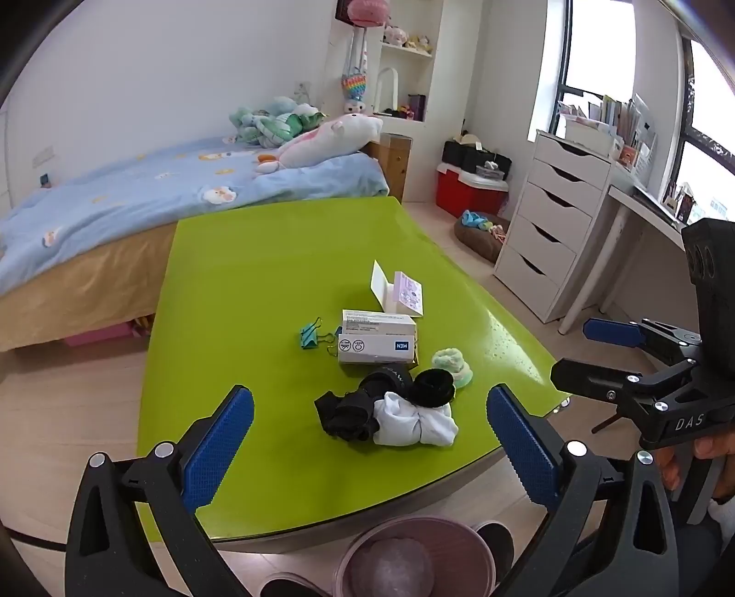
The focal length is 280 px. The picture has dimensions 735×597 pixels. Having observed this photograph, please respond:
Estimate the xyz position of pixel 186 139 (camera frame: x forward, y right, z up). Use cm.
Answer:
(115.0, -107.3, 99.8)

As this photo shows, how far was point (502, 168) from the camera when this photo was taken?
4.973 ft

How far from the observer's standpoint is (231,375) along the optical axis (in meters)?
0.24

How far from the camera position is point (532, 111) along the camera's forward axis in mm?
1196

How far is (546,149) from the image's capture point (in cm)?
76.8

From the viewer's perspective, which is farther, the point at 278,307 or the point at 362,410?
the point at 278,307

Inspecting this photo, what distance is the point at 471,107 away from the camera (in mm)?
1565

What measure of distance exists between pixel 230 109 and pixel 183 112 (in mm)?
292

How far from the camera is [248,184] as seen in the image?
56.7 centimetres

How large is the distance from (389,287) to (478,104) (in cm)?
200.1

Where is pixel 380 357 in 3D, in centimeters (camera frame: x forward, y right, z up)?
(23.6, 0.8, -3.8)

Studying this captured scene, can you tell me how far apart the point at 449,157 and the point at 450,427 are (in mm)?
1882

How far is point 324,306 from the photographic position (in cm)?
32.7

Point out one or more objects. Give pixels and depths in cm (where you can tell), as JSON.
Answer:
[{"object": "folded purple-printed paper", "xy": [404, 294], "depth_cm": 33.4}, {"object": "open white carton", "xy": [377, 342], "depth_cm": 23.6}, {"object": "teal binder clip", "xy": [310, 338], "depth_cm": 27.7}, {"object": "pink trash bin", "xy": [416, 558]}, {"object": "green table", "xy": [257, 285], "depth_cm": 34.4}, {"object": "bed", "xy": [115, 216]}]

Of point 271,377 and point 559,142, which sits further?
point 559,142

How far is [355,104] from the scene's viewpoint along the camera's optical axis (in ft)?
4.08

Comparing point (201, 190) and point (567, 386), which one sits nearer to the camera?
point (567, 386)

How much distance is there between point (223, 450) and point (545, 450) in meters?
0.10
